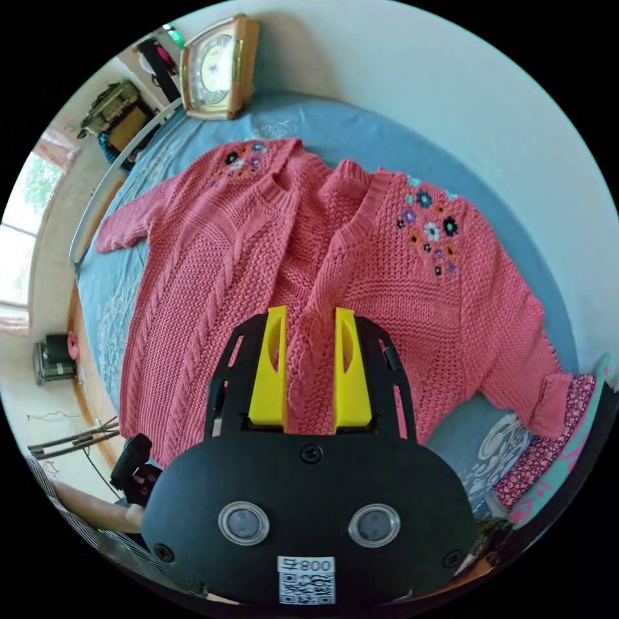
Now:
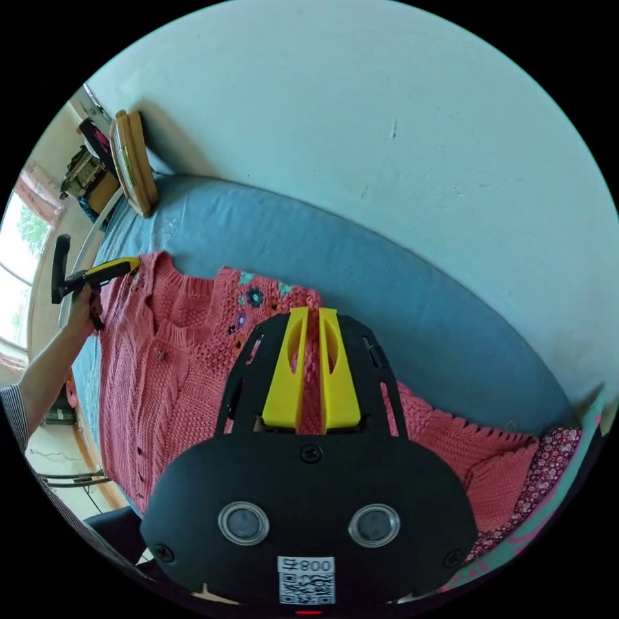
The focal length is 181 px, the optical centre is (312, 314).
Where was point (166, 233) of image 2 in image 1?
[276, 129]
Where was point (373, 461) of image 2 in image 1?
on the gripper
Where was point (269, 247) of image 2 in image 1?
[435, 170]
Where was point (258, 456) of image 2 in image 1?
on the gripper
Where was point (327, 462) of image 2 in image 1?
on the gripper
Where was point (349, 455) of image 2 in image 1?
on the gripper
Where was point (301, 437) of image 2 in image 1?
on the gripper
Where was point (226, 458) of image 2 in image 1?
on the gripper
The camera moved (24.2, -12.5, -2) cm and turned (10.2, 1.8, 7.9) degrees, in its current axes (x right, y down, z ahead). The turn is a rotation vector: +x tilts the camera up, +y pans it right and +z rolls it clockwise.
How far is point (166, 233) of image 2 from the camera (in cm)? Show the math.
Same point in image 1: (276, 129)
Lens distortion: too large to triangulate
Estimated depth ≈ 34.8 cm
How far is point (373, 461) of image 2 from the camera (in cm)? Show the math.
Same point in image 1: it moves with the camera, so can't triangulate
Estimated depth ≈ 4.2 cm
